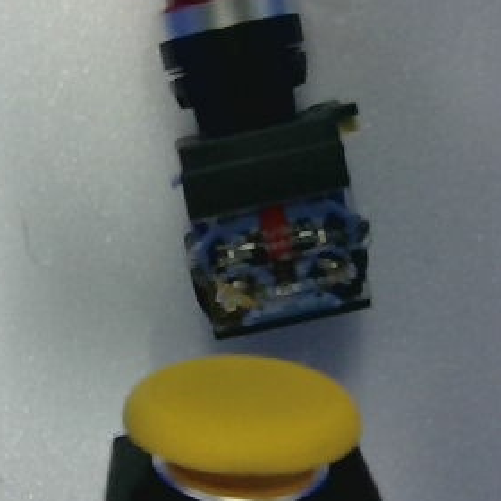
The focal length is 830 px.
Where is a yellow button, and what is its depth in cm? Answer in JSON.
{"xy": [235, 416], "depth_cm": 14.0}
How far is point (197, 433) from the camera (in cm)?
13.6
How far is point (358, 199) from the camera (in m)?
0.192
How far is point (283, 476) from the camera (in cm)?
13.5
